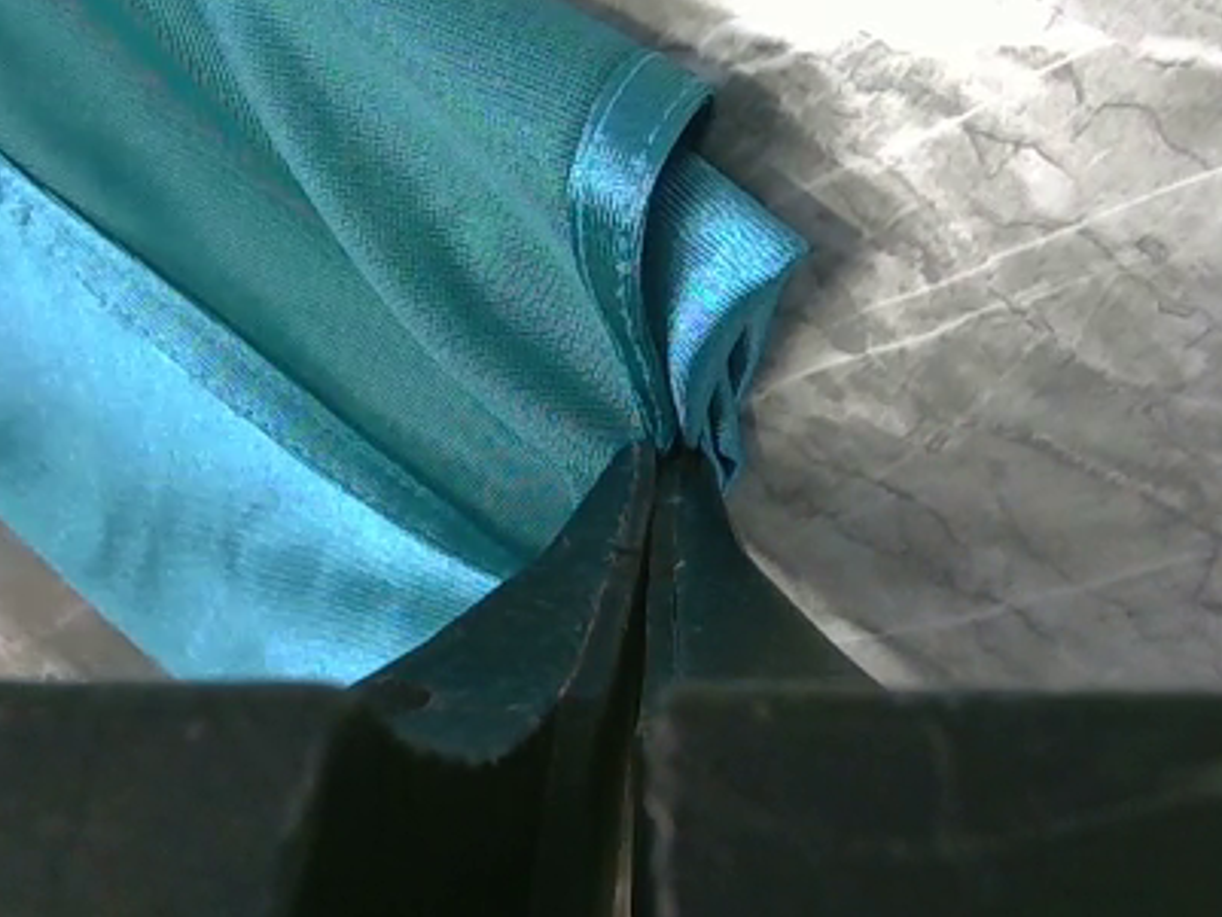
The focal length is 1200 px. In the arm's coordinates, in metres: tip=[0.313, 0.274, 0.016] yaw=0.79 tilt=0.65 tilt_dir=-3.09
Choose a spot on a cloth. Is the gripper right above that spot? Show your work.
Cloth: pixel (263, 245)
Going straight down, the gripper lands at: (680, 460)
Error right in the image ≈ -0.061 m
Error up in the image ≈ 0.021 m
Image right, in the arm's axes = (cos(yaw), sin(yaw)) = (cos(0.79), sin(0.79)) = (0.704, 0.710)
Image up, in the arm's axes = (-sin(yaw), cos(yaw)) = (-0.710, 0.704)
Move = error right × image right + error up × image up = -0.061 × (0.704, 0.710) + 0.021 × (-0.710, 0.704) = (-0.058, -0.029) m
Target = tip + move = (0.313, 0.274) + (-0.058, -0.029) = (0.255, 0.245) m
Distance to move = √((-0.058)² + (-0.029)²) = 0.065 m
Lined up (within 0.02 m)? 0.065 ≥ 0.02, so no
